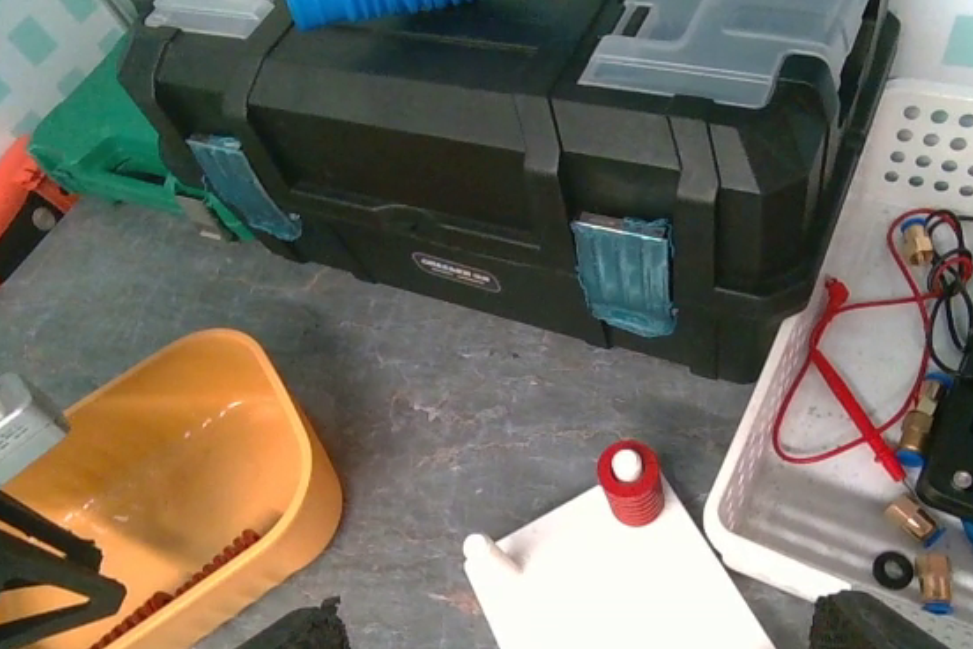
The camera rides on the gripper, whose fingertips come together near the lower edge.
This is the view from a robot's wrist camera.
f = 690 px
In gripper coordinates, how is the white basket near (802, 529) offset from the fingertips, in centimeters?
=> Right 13 cm, down 15 cm, forward 22 cm
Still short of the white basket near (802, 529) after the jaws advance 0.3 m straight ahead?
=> No
